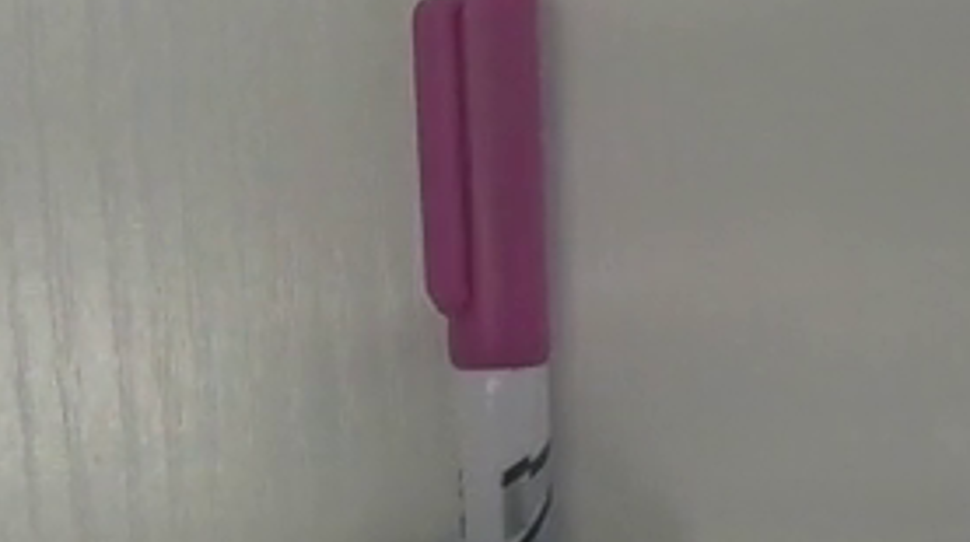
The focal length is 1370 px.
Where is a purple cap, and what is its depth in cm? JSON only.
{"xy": [481, 113], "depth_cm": 13.8}
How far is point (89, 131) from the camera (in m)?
0.14
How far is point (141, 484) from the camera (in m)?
0.15
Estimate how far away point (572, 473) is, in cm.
15.2
